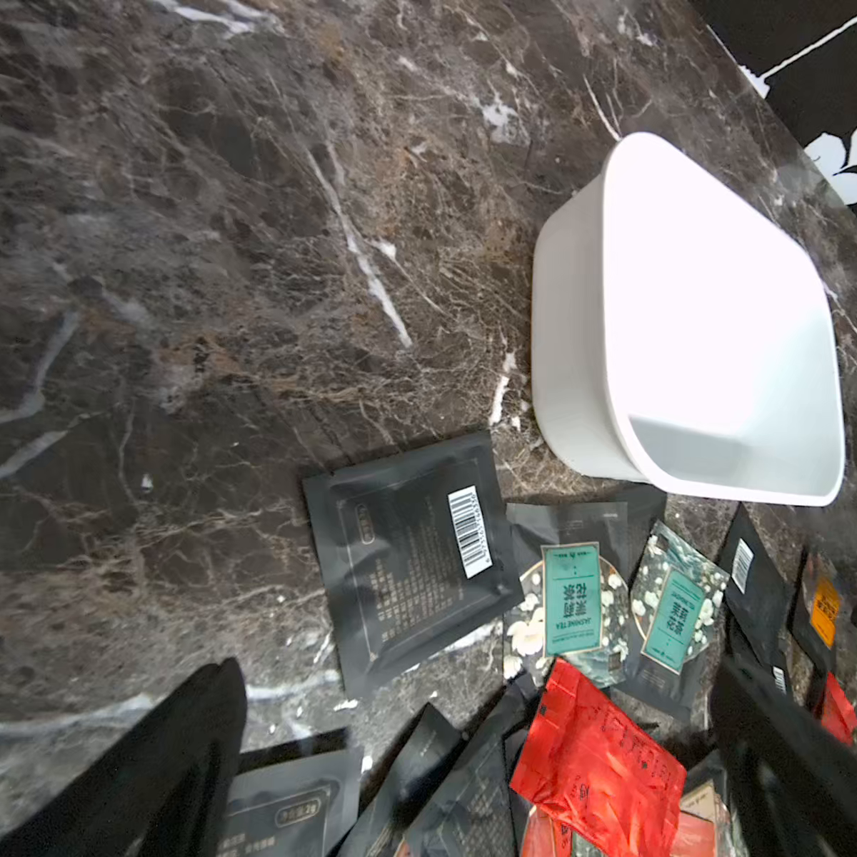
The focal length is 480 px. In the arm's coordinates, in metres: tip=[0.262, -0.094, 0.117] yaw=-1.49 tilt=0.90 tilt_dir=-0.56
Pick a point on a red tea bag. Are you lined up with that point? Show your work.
Red tea bag: at (594, 772)
Going straight down, the gripper lands at: (321, 614)
Gap right in the picture ≈ 0.122 m
Gap up in the picture ≈ -0.072 m
Picture right, in the arm's axes = (cos(yaw), sin(yaw)) = (cos(-1.49), sin(-1.49)) = (0.081, -0.997)
Picture up, in the arm's axes = (-sin(yaw), cos(yaw)) = (0.997, 0.081)
Move = gap right × picture right + gap up × picture up = 0.122 × (0.081, -0.997) + (-0.072) × (0.997, 0.081) = (-0.062, -0.127) m
Goal = tip + move = (0.262, -0.094) + (-0.062, -0.127) = (0.200, -0.221) m
Length of the move = √((-0.062)² + (-0.127)²) = 0.141 m
Lined up (within 0.02 m)? 0.141 ≥ 0.02, so no
